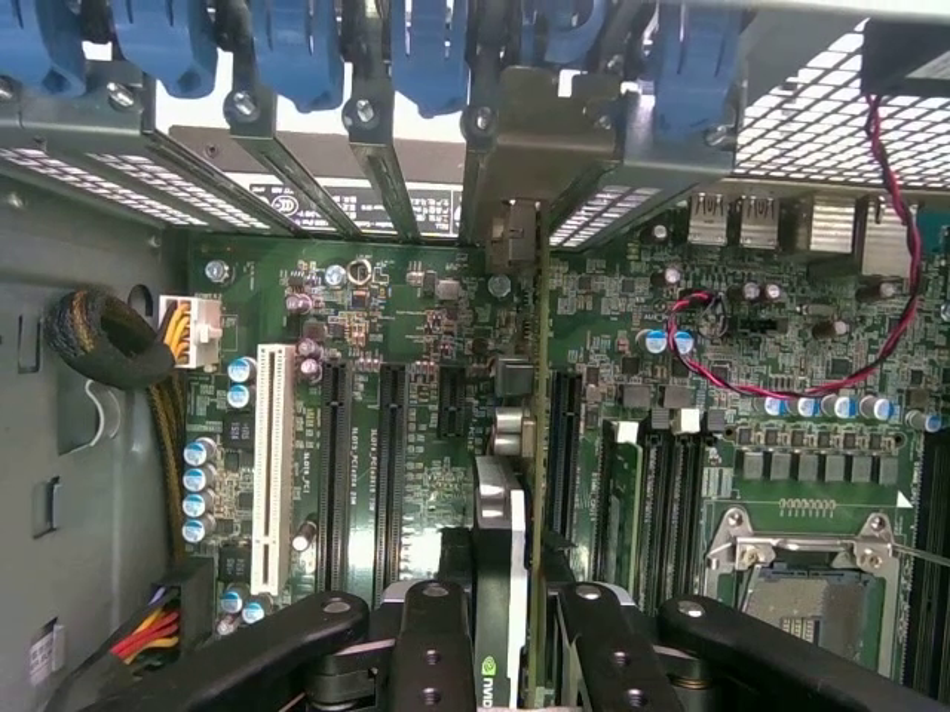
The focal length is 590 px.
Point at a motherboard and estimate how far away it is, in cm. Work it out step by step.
Location: (348, 408)
Edges: (189, 398), (926, 446)
Span in the image = sqrt((926 - 189)^2 + (446 - 398)^2) = 739 px
Physical span ≈ 27.4 cm
Distance = focal length * physical span / span in the image = 590 * 27.4 / 739 = 21.9 cm
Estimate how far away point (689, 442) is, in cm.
21.2
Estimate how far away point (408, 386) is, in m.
0.21
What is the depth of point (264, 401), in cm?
19.8
